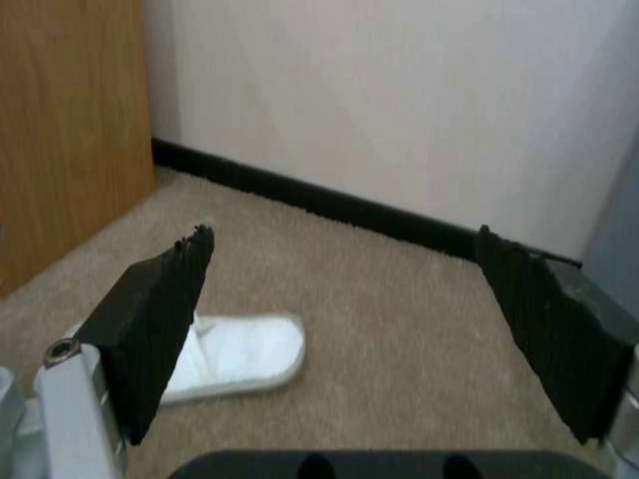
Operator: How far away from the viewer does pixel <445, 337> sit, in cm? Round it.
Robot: 49 centimetres.
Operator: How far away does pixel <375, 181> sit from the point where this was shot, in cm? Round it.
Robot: 66 centimetres.
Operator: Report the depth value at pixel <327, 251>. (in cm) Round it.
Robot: 61 centimetres.
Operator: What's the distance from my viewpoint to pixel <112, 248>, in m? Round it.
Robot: 0.54 metres.
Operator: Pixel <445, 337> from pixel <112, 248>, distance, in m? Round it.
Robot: 0.54 metres.
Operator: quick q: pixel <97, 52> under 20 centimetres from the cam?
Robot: No.
